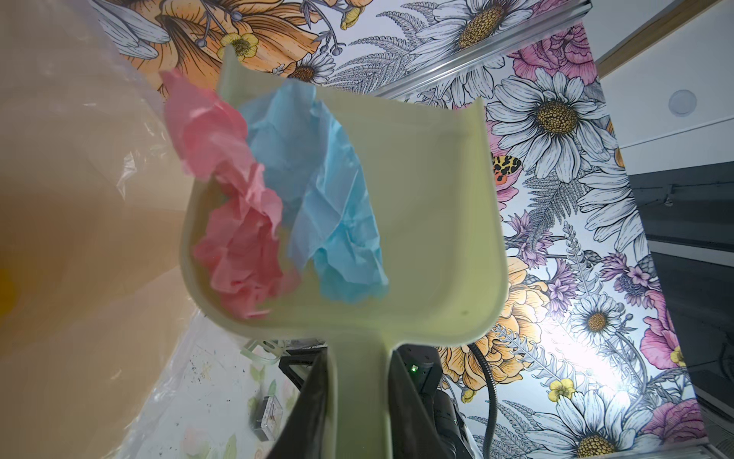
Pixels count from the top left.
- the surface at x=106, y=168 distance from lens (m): 0.183
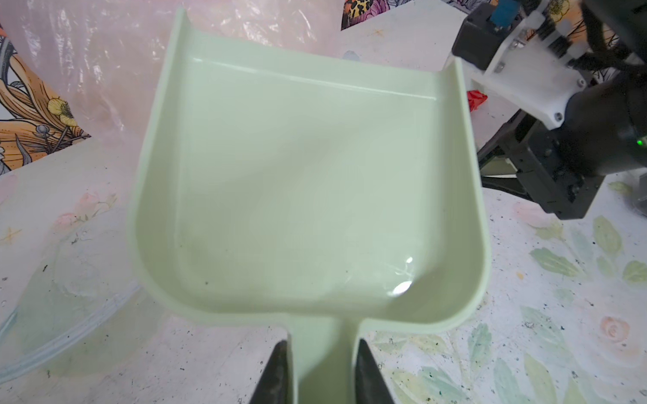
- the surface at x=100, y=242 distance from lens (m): 0.379
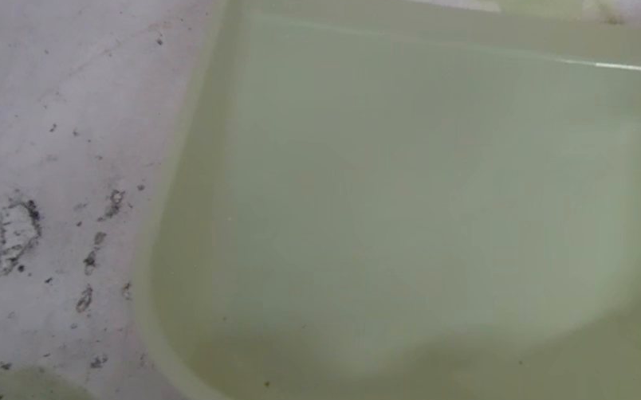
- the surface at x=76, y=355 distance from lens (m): 0.160
